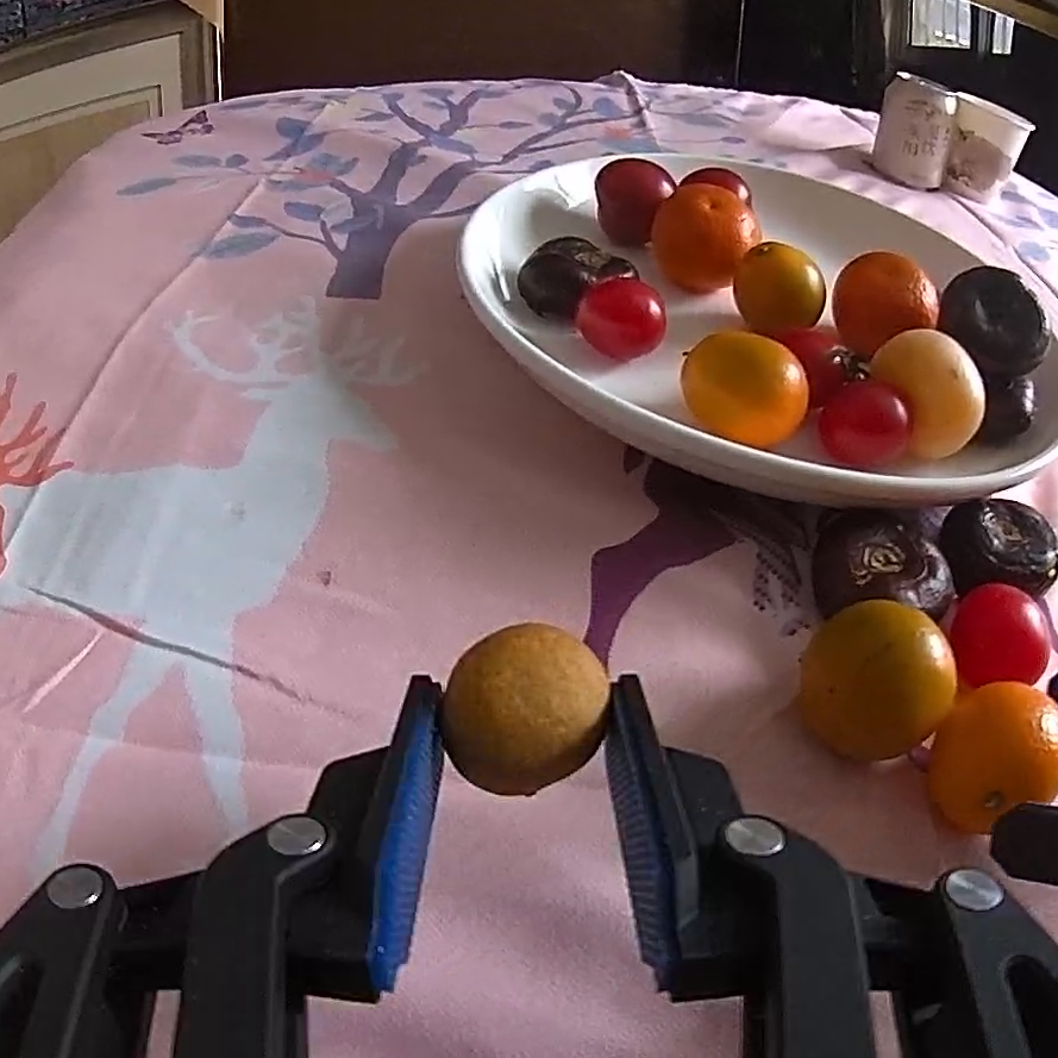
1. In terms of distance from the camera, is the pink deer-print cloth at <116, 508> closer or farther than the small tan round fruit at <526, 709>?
Farther.
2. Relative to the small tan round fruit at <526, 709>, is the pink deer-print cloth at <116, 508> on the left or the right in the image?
Left.
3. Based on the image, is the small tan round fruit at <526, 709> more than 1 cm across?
Yep.
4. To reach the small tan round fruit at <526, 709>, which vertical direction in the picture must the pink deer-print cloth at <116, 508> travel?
Down.
